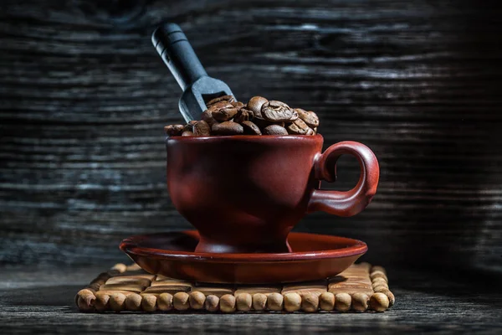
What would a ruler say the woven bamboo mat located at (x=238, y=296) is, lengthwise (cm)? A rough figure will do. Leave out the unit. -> 13
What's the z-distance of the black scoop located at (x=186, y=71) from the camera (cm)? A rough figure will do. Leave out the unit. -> 49
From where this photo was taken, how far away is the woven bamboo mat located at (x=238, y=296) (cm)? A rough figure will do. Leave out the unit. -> 42
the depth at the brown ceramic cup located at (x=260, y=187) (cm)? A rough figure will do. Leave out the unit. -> 44
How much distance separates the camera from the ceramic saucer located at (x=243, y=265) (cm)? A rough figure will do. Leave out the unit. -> 42
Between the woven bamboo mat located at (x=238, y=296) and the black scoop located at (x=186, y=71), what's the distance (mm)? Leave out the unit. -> 124
